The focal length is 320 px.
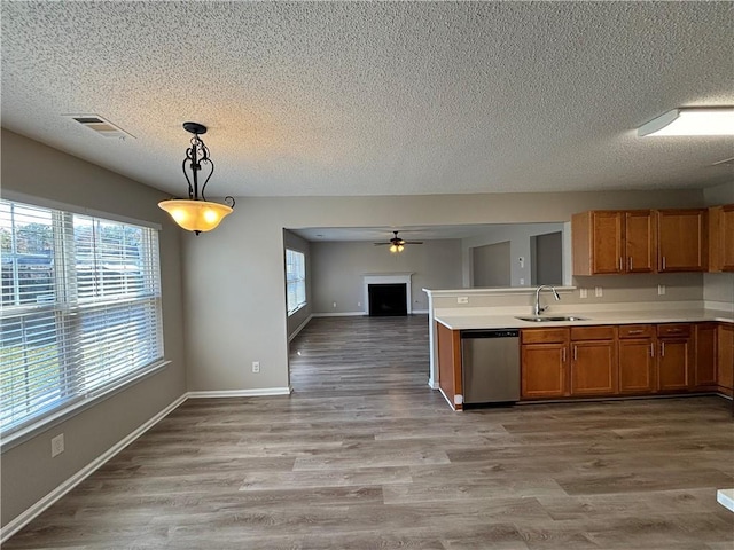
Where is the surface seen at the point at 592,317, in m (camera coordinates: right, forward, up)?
(2.61, 3.65, -0.50)

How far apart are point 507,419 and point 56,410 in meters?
3.66

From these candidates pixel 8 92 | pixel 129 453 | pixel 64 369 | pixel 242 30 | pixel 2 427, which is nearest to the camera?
pixel 242 30

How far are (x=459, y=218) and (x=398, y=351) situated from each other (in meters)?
2.99

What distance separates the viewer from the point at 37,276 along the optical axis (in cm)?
207

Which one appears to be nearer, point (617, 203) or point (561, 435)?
point (561, 435)

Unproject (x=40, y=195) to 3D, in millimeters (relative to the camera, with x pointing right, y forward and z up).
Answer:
(-2171, 2100, 530)

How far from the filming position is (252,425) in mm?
3105

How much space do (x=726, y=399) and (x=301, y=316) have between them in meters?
7.41

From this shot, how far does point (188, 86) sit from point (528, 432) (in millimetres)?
3527

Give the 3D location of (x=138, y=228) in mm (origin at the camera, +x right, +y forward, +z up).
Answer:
(-2264, 3123, 460)

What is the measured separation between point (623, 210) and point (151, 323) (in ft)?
17.7

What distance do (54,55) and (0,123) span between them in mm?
1025

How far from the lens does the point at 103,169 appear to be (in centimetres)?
266

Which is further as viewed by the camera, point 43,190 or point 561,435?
point 561,435

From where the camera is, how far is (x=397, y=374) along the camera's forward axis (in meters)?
4.60

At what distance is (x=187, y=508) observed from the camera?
2.03 m

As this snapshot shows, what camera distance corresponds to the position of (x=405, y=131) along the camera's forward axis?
2.06 meters

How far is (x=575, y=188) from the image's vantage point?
3.70 meters

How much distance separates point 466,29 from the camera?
1.19 meters

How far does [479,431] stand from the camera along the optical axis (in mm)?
2887

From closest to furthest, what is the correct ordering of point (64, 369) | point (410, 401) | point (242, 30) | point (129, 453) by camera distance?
point (242, 30), point (64, 369), point (129, 453), point (410, 401)

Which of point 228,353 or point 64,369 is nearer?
point 64,369
